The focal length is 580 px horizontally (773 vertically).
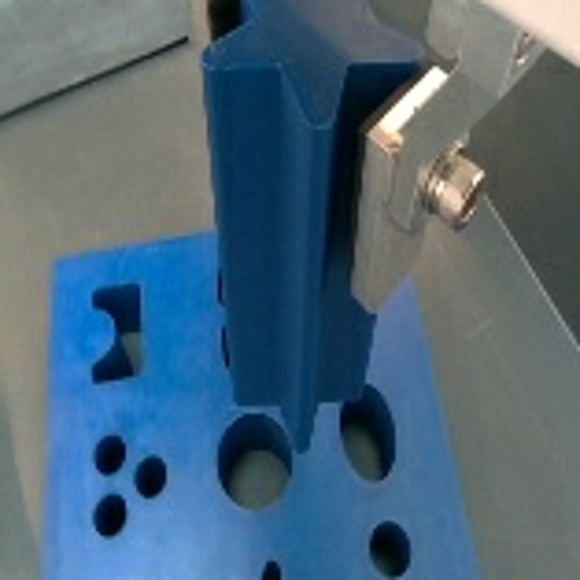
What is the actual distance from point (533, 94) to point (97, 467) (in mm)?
339

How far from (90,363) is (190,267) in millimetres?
77

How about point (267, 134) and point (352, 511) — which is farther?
point (352, 511)

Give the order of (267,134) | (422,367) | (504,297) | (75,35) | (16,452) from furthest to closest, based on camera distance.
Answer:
(75,35), (504,297), (16,452), (422,367), (267,134)

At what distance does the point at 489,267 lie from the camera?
43.3cm

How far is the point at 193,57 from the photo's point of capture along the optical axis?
51.7 cm

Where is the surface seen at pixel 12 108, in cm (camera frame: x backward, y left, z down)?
(-48.5, 23.5, -11.5)

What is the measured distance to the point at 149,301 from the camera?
14.29 inches

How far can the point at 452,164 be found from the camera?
107 millimetres

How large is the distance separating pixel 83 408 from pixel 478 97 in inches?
11.37

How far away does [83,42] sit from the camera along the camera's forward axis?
1.625 feet

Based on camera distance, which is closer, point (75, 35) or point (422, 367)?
point (422, 367)

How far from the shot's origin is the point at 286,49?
0.12 metres

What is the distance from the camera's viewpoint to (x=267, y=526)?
0.31 m

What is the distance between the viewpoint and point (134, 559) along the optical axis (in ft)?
0.99

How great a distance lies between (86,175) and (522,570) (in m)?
0.38

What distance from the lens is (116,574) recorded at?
299mm

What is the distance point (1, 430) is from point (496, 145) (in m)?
0.39

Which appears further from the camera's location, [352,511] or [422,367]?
[422,367]

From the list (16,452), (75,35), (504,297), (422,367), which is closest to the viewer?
(422,367)

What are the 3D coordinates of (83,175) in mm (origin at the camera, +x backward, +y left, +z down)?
(-465, 167, -69)

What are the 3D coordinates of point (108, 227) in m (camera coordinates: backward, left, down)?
(-0.445, 0.140, -0.036)
